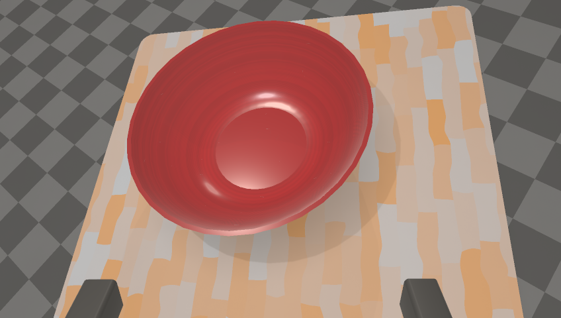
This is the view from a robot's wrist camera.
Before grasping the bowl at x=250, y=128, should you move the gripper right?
nope

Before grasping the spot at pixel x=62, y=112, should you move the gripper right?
nope

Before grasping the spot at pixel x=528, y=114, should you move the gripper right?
yep

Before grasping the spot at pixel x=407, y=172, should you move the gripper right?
yep

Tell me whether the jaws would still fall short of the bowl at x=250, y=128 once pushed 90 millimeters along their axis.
yep

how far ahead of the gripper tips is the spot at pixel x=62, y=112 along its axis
approximately 266 millimeters

